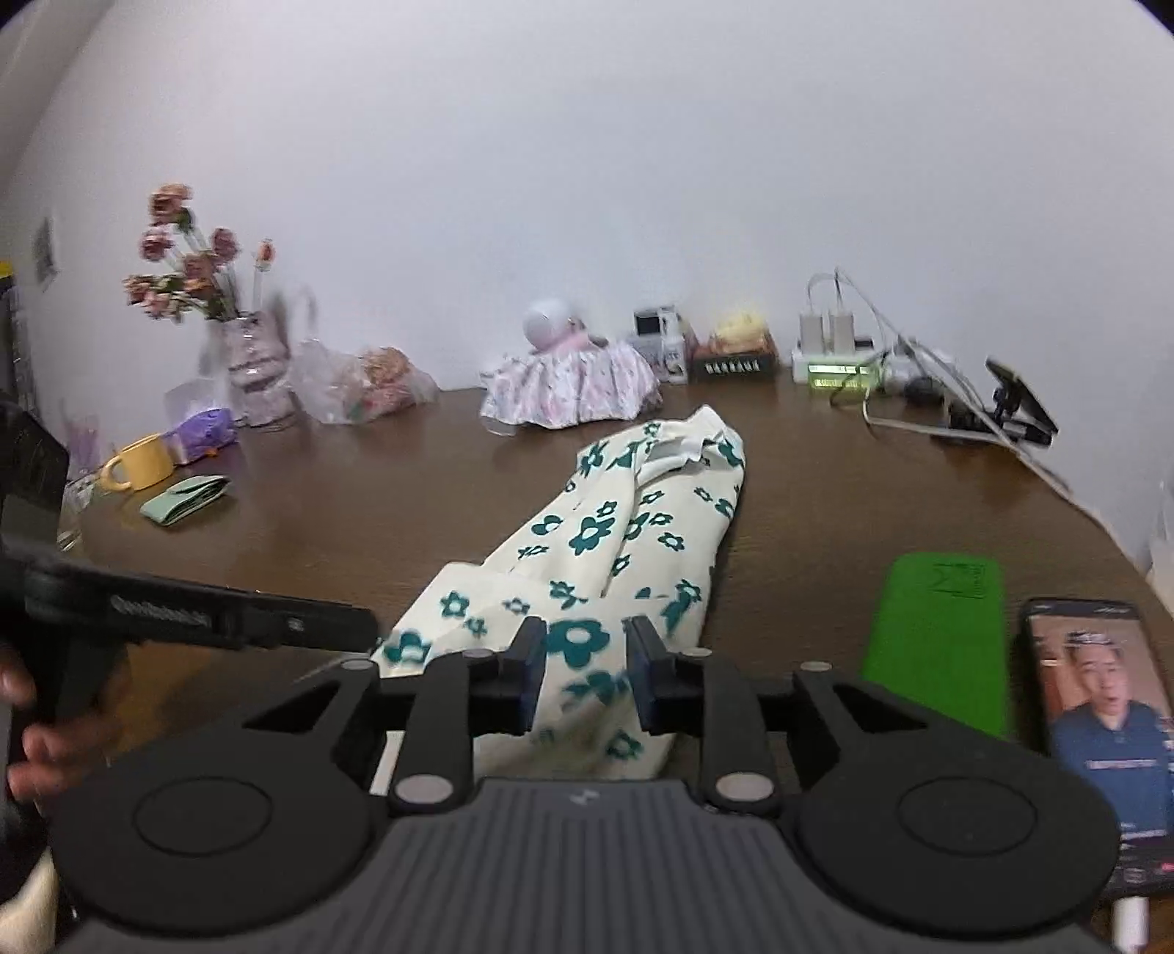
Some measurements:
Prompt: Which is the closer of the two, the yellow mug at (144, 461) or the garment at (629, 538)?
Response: garment

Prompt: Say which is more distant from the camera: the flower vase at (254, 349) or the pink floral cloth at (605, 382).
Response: flower vase

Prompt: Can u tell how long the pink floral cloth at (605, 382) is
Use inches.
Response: 7.3

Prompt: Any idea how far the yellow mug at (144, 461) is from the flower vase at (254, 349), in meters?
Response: 0.349

